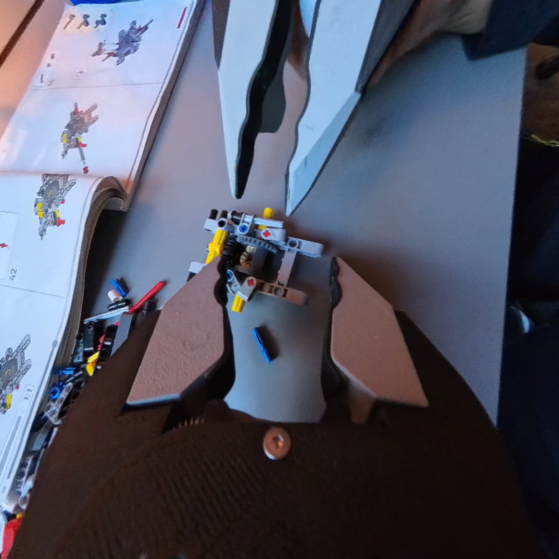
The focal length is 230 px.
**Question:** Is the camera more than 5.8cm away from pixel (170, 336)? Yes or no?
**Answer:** yes

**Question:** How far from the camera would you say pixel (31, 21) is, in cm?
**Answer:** about 32.6cm

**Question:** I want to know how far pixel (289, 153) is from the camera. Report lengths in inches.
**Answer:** about 7.5in

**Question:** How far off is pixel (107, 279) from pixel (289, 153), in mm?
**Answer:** about 181mm

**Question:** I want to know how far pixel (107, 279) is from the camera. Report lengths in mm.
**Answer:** about 192mm

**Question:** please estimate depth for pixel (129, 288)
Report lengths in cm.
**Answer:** about 18.7cm

